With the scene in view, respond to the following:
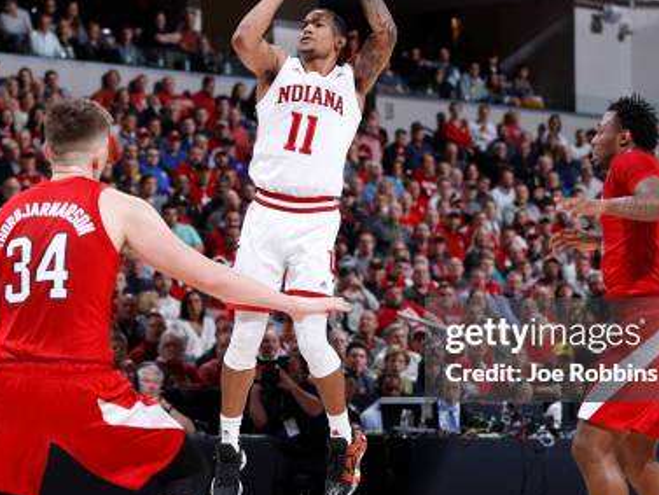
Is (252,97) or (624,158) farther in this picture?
(252,97)

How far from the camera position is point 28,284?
20.9 ft

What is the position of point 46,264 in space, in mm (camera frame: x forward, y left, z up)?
(6344, 1041, -64)

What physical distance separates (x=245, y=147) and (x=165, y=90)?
1292mm

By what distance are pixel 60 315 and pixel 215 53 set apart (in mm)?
19792

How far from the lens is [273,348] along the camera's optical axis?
14.6 meters

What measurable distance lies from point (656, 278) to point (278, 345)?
6.26 meters

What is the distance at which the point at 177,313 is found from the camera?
1651 centimetres

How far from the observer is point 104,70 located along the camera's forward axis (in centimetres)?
2390

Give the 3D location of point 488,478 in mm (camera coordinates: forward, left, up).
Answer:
(15295, -1408, -2042)

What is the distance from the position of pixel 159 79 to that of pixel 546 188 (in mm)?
5719

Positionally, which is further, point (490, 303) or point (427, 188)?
point (427, 188)

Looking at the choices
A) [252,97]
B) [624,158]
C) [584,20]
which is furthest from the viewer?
[584,20]

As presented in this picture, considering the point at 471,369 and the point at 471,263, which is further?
the point at 471,263

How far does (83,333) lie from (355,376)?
9018mm

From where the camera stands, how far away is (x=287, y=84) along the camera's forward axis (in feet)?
32.5

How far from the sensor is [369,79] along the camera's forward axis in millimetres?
10194

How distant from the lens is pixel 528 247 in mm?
22002

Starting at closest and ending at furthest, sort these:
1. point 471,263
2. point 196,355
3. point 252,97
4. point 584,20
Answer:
point 196,355
point 471,263
point 252,97
point 584,20

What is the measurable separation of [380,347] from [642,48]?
717 inches

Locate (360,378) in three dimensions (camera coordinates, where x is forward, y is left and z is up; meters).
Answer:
(15.43, -0.28, -1.17)

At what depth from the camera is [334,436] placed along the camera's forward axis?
33.2 ft

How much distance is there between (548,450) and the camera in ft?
50.8
